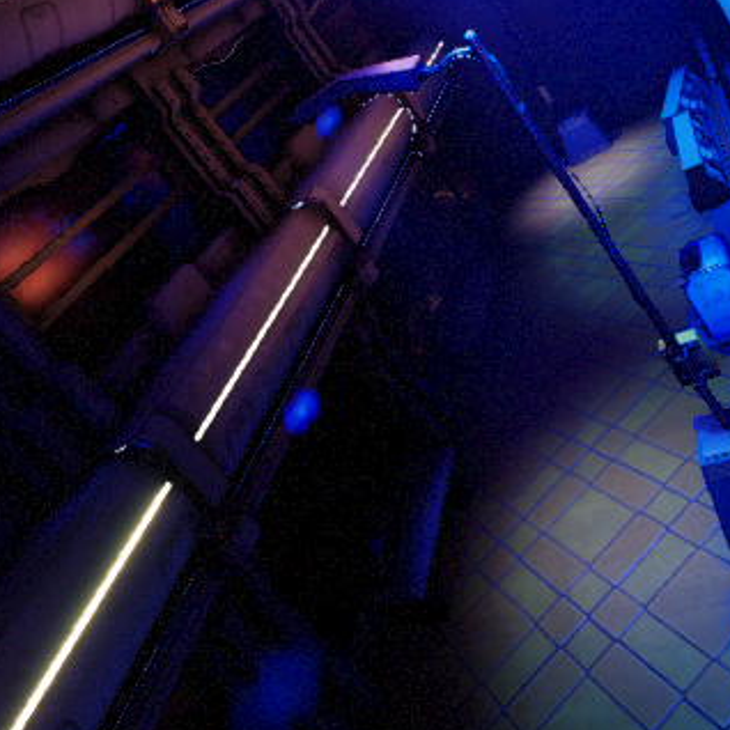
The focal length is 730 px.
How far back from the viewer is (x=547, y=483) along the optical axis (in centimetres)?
1055

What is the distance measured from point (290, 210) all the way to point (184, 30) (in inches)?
117

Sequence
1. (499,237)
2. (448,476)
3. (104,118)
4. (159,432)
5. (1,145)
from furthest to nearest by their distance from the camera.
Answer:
(499,237) > (448,476) > (104,118) > (1,145) > (159,432)

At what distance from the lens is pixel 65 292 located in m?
8.11

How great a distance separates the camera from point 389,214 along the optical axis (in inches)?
510

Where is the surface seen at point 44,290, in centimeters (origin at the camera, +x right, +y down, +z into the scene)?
(-359, -86, 795)

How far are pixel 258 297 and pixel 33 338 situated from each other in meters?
2.70

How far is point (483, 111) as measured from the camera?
18943 millimetres

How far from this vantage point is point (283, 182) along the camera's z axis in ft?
39.2

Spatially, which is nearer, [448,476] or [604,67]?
[448,476]

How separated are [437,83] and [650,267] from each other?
6906 millimetres

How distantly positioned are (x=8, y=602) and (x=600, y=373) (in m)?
8.66

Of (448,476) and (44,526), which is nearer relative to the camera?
(44,526)

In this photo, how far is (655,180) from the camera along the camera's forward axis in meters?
14.9

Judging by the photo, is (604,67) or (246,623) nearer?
(246,623)

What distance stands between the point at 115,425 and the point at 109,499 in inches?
42.9

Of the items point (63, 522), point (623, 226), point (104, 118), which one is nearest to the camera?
point (63, 522)

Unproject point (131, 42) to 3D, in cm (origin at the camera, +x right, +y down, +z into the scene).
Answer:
(-307, -425, 891)

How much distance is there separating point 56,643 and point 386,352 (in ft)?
24.6

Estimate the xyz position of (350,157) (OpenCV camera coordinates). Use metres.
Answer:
(-0.27, -3.56, 12.04)

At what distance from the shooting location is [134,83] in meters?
9.47

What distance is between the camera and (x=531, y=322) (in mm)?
13838

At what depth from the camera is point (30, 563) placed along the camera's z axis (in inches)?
246
